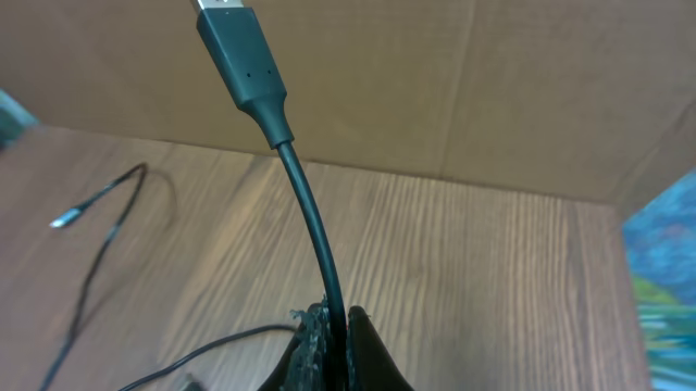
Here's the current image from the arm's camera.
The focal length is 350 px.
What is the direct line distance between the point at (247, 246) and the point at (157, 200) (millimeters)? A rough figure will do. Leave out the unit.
141
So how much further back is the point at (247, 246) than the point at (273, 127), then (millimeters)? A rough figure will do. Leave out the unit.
299
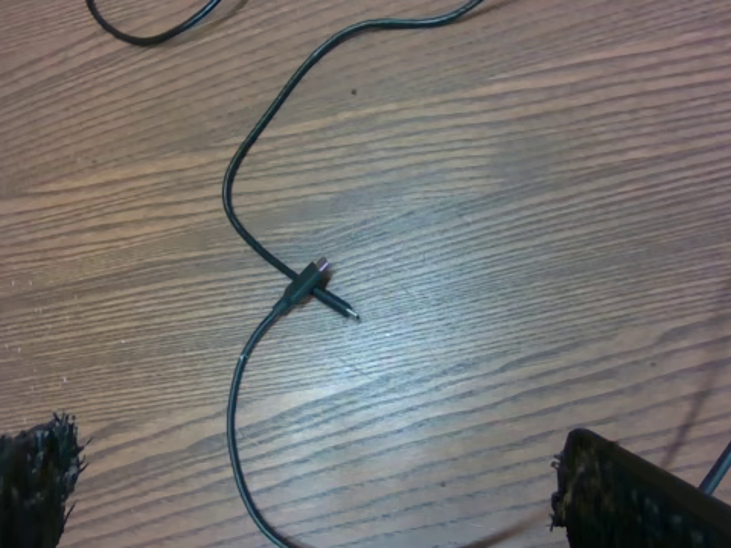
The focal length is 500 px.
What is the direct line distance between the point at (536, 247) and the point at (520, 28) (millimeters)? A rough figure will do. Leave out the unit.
142
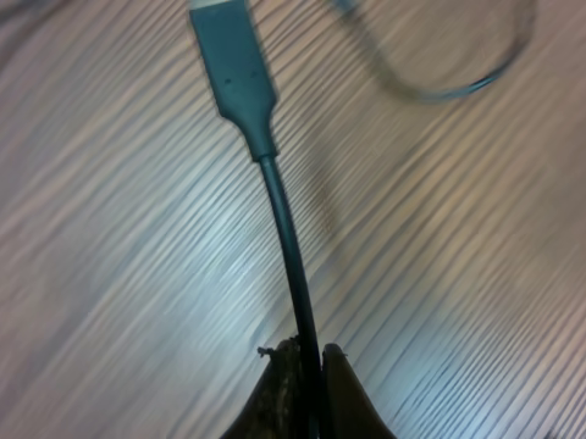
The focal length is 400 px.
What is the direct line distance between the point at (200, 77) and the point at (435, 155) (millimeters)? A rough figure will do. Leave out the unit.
162
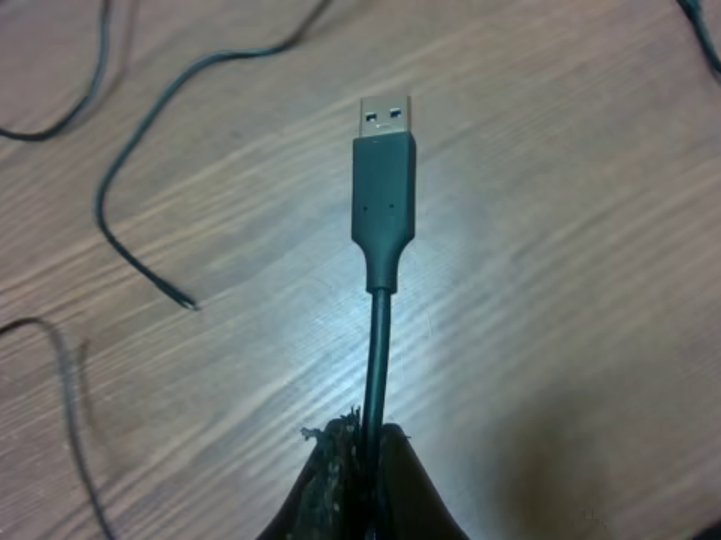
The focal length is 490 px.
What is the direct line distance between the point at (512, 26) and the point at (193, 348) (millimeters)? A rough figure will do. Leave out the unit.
331
